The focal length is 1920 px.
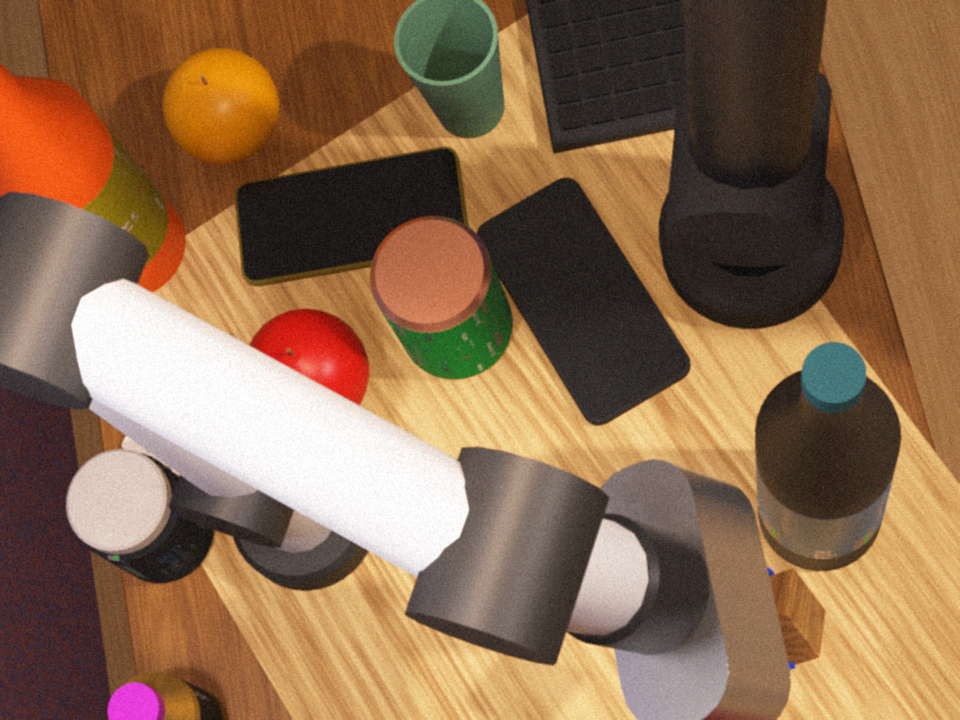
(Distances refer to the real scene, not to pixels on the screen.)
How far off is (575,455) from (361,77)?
308 mm

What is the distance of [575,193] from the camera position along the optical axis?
1.260m

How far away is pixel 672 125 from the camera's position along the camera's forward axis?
1.263m

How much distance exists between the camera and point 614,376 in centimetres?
122.0

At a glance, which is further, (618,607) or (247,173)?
(247,173)

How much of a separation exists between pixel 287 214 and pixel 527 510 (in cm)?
55.6

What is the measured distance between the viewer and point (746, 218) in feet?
3.487

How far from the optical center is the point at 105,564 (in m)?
1.916

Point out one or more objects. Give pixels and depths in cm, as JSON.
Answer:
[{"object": "phone", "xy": [583, 302], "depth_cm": 123.7}]

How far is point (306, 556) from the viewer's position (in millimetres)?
1187

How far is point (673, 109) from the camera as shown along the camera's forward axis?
1261mm

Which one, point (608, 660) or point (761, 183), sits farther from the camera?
point (608, 660)

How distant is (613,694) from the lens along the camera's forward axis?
117.0cm

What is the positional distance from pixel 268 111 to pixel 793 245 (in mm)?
376

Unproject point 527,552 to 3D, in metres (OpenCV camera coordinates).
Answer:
(0.019, 0.077, 0.771)

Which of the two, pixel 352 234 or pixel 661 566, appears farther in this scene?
pixel 352 234

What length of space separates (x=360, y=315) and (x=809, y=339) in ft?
0.959

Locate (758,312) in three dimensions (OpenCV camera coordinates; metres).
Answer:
(0.173, -0.030, 1.193)
